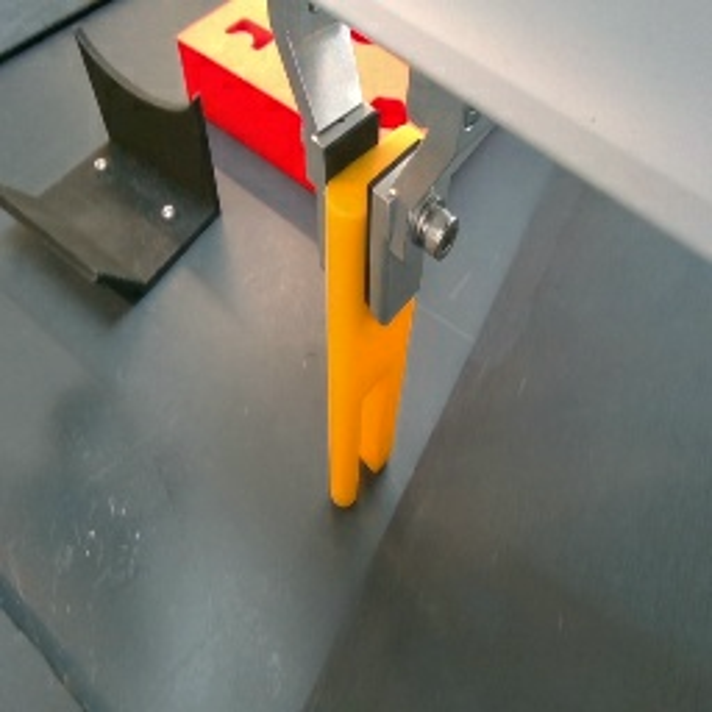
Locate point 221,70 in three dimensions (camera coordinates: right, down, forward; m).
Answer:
(-0.103, -0.175, 0.352)

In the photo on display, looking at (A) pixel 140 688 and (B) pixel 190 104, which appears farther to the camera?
(B) pixel 190 104

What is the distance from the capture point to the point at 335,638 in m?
0.213

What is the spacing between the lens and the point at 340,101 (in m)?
0.128

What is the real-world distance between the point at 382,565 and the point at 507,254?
0.212 metres

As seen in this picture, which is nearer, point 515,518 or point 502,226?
point 515,518

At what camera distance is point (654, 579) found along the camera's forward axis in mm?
131

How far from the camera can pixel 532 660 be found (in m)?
0.140

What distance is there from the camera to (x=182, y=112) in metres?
0.292

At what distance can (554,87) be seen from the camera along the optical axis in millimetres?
67

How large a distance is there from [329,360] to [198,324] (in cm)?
15.6

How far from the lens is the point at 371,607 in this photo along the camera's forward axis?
0.205 metres

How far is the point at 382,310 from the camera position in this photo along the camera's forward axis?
0.468 ft

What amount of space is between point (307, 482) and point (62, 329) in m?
0.184

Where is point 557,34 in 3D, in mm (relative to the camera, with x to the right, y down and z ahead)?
(32, -37, 65)

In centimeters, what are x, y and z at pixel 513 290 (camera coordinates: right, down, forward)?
(11.4, -3.4, 29.7)

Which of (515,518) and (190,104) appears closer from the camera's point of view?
(515,518)

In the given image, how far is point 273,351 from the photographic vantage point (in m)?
0.287

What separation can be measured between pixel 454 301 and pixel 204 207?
0.197 metres

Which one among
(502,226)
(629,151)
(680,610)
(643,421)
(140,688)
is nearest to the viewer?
(629,151)

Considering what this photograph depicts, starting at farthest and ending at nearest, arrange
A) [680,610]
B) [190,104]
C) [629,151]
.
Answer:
[190,104], [680,610], [629,151]

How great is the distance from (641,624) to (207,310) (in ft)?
0.871

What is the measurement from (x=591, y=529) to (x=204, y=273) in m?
0.265
